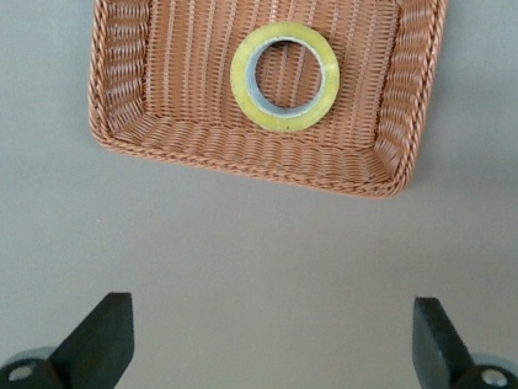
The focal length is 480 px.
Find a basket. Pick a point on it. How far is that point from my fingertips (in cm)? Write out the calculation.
Where the fingertips would meet: at (274, 323), depth ≈ 16.4 cm
Basket: at (126, 63), depth ≈ 52.1 cm
Forward = object depth - fingertip depth = 52.1 - 16.4 = 35.7 cm
Right of the fingertips ≈ -18.5 cm
Down from the fingertips ≈ -15.0 cm
Distance = sqrt(forward^2 + right^2 + down^2) = sqrt(35.7^2 + (-18.5)^2 + (-15.0)^2) = 42.9 cm
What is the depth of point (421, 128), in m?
0.478
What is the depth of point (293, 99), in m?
0.546
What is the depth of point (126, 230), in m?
0.585
